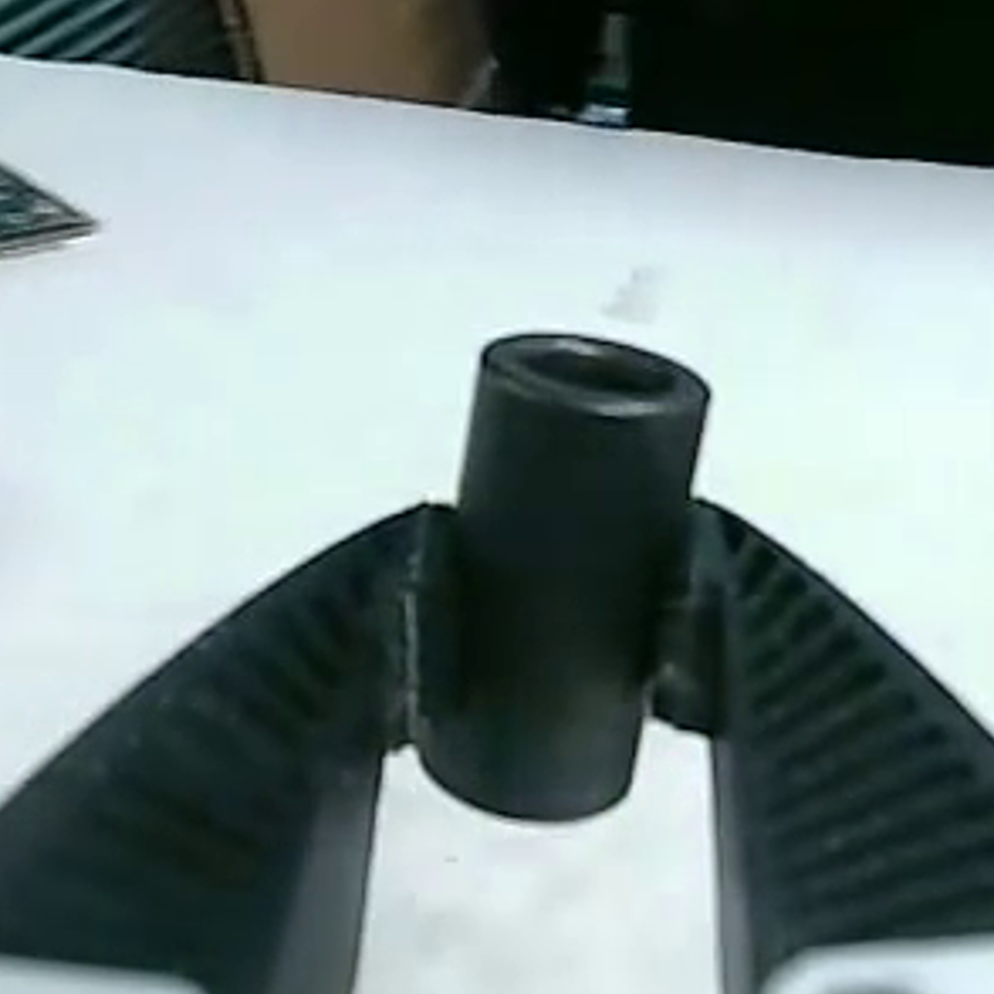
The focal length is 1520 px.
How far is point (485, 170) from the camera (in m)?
0.475
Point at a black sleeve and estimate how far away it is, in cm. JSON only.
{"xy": [579, 437], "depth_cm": 12.2}
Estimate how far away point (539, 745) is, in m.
0.129
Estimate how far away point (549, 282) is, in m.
0.416
